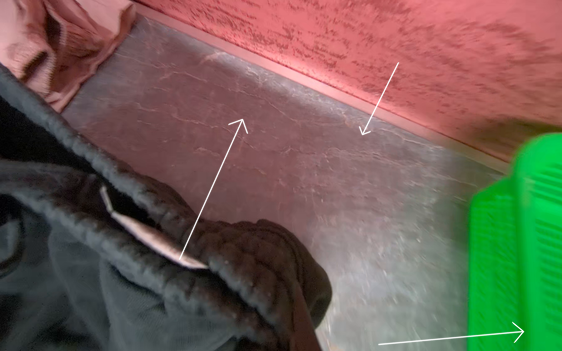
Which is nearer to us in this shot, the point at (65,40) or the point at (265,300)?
point at (265,300)
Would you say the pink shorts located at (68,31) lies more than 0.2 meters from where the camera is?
yes
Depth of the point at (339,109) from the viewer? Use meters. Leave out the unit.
0.335
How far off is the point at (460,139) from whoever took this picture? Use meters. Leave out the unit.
0.332
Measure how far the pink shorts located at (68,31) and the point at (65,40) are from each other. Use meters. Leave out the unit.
0.011
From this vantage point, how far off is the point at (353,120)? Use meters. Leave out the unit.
0.331
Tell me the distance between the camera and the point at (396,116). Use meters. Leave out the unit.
0.339
